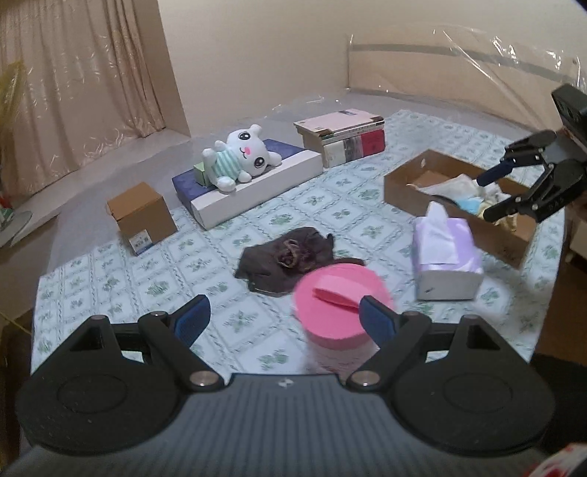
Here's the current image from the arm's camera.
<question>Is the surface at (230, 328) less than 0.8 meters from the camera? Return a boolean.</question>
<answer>True</answer>
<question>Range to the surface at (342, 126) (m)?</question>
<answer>Approximately 0.737 meters</answer>
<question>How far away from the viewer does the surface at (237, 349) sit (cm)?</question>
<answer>Approximately 35.5 centimeters</answer>
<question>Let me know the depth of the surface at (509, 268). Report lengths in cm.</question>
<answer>Approximately 37.4 centimeters</answer>
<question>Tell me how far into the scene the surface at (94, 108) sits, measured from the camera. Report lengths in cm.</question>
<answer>Approximately 139.9 centimeters</answer>
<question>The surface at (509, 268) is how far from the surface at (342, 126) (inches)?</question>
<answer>Approximately 22.6 inches</answer>
